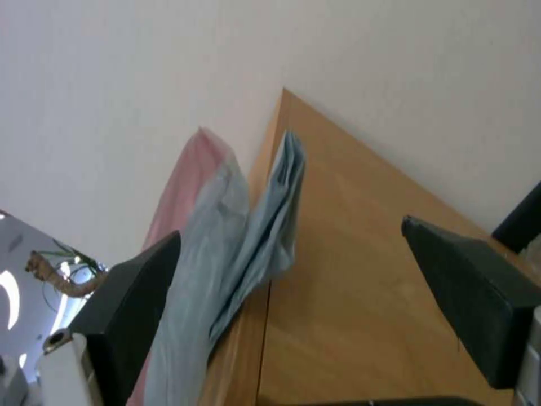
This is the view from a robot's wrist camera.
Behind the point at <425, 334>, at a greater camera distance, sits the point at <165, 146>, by 24.4 cm.
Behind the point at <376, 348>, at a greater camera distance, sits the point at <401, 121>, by 23.7 cm.
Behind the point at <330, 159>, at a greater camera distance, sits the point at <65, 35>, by 7.4 cm.
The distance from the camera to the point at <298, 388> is 12.3 cm.
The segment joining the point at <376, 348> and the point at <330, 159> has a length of 17.9 cm.
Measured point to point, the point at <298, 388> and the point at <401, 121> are 36.4 cm apart.
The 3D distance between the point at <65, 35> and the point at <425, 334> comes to 50.9 cm.
